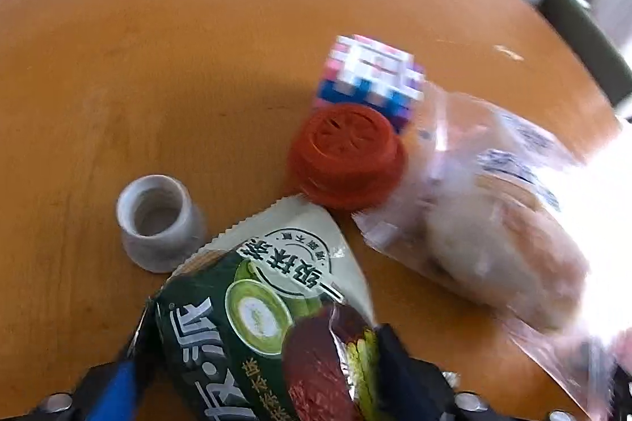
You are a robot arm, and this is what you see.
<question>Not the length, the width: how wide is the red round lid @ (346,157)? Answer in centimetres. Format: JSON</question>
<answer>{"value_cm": 3.6}</answer>
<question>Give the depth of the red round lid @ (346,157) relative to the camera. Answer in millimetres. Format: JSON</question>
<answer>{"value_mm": 105}</answer>
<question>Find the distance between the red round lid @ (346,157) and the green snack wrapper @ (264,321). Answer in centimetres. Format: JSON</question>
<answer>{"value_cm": 5.7}</answer>
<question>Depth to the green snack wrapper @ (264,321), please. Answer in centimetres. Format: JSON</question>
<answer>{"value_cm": 8.4}</answer>
